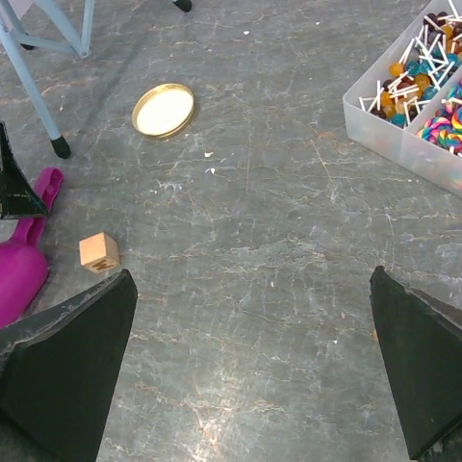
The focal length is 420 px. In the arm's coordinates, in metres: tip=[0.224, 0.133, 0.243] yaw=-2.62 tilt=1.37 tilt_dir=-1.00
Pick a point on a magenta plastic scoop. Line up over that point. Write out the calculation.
Magenta plastic scoop: at (15, 274)
Where the gripper would land: (326, 375)
Error right in the picture ≈ -0.307 m
Error up in the picture ≈ 0.104 m
Picture right, in the arm's axes = (cos(yaw), sin(yaw)) = (cos(-2.62), sin(-2.62)) = (-0.867, -0.498)
Picture up, in the arm's axes = (-sin(yaw), cos(yaw)) = (0.498, -0.867)
Move = error right × picture right + error up × picture up = -0.307 × (-0.867, -0.498) + 0.104 × (0.498, -0.867) = (0.318, 0.063) m
Target = tip + move = (0.224, 0.133) + (0.318, 0.063) = (0.542, 0.196) m
Distance to move = √(0.318² + 0.063²) = 0.324 m
Already lined up (within 0.02 m)? 0.324 ≥ 0.02, so no
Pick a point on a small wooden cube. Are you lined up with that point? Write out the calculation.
Small wooden cube: at (97, 245)
Where the gripper would land: (326, 375)
Error right in the picture ≈ -0.226 m
Error up in the picture ≈ 0.135 m
Picture right, in the arm's axes = (cos(yaw), sin(yaw)) = (cos(-2.62), sin(-2.62)) = (-0.867, -0.498)
Picture up, in the arm's axes = (-sin(yaw), cos(yaw)) = (0.498, -0.867)
Move = error right × picture right + error up × picture up = -0.226 × (-0.867, -0.498) + 0.135 × (0.498, -0.867) = (0.263, -0.004) m
Target = tip + move = (0.224, 0.133) + (0.263, -0.004) = (0.487, 0.129) m
Distance to move = √(0.263² + (-0.004)²) = 0.263 m
Lined up (within 0.02 m)? 0.263 ≥ 0.02, so no
